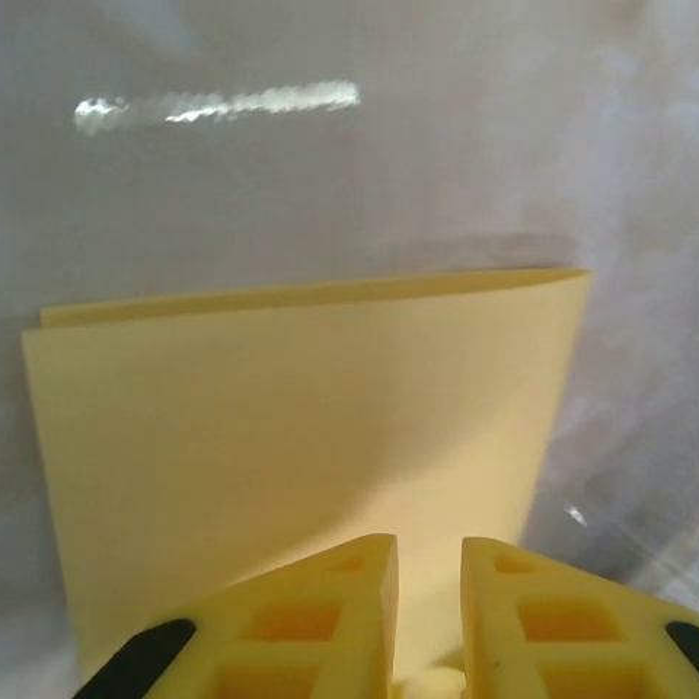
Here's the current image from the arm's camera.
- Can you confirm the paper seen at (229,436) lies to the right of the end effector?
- Nope
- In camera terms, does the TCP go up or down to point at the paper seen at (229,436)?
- Up
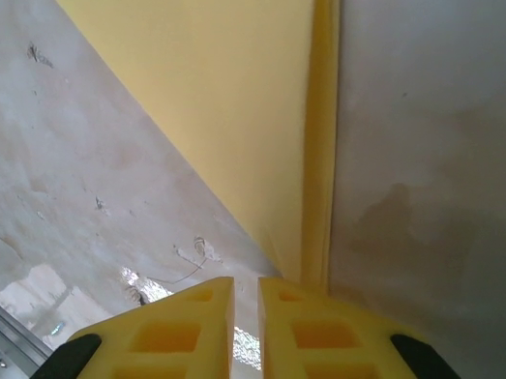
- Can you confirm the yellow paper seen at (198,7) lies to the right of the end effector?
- Nope
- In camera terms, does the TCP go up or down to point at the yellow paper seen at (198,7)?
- Up
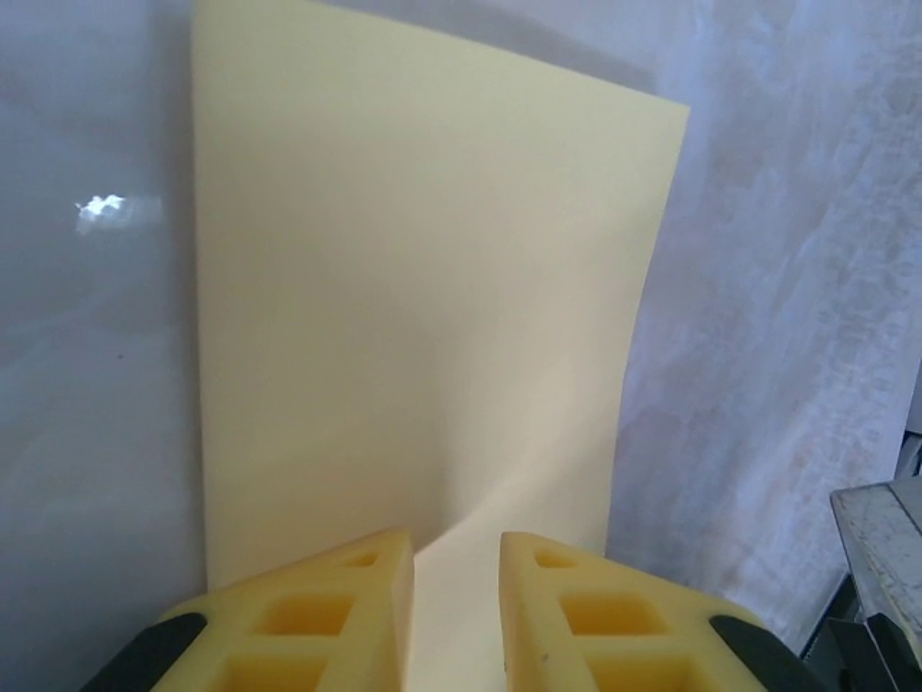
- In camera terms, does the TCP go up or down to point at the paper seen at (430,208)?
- Up
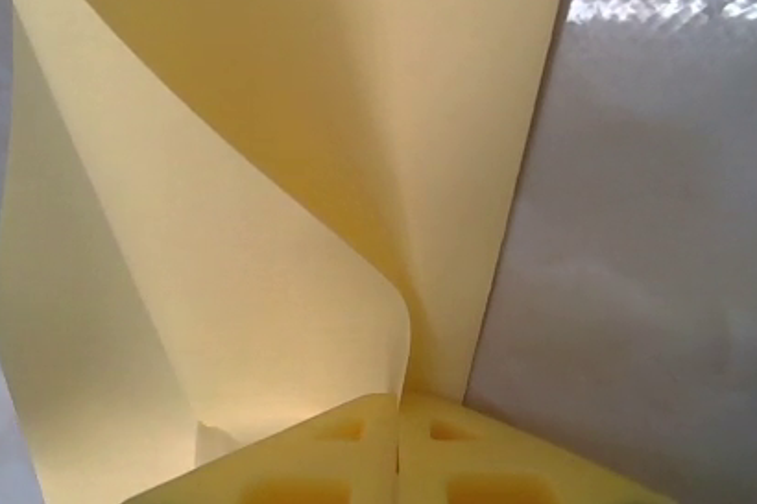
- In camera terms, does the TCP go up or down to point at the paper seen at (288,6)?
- Up
